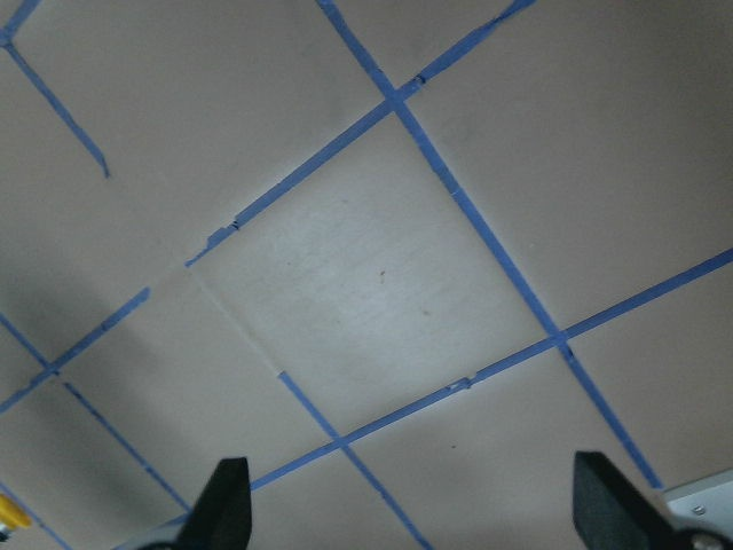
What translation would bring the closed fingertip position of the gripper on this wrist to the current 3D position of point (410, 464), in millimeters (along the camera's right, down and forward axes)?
(31, 137, 388)

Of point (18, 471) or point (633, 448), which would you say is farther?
point (18, 471)

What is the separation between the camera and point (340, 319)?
19.47 inches

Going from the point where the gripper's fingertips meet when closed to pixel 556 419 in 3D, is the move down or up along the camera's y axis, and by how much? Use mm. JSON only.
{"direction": "down", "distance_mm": 76}

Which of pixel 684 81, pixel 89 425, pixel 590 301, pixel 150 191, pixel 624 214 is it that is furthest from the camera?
pixel 89 425

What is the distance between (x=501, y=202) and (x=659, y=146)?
0.12 meters

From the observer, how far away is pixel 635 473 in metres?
0.50

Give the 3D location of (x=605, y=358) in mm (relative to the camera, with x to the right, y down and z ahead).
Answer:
(202, 71, 455)

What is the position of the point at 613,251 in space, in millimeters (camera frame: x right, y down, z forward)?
(192, -18, 418)

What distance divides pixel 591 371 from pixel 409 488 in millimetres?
229

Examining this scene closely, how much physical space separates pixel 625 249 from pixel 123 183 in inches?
17.09

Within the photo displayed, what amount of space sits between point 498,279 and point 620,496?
33.5cm

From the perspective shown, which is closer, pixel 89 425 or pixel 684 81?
pixel 684 81

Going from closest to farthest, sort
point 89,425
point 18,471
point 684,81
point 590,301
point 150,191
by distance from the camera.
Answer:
point 684,81 < point 590,301 < point 150,191 < point 89,425 < point 18,471

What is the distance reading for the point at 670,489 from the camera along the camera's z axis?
0.49 meters

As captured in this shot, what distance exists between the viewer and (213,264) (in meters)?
0.50

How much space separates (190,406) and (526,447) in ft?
1.15

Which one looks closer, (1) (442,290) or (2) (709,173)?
(2) (709,173)

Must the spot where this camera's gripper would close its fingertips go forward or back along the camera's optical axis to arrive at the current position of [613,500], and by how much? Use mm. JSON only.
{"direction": "back", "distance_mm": 39}

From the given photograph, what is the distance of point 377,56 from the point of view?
1.297 ft

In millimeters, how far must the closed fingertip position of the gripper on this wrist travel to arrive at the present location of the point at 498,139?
302

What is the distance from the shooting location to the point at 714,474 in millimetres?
479

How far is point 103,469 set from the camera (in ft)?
2.14

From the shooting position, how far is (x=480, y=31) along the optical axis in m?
0.38

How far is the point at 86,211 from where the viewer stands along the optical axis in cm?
50.4

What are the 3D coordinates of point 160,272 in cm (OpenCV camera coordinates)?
(-20.1, -0.3, 51.5)

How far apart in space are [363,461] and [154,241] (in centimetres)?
30.6
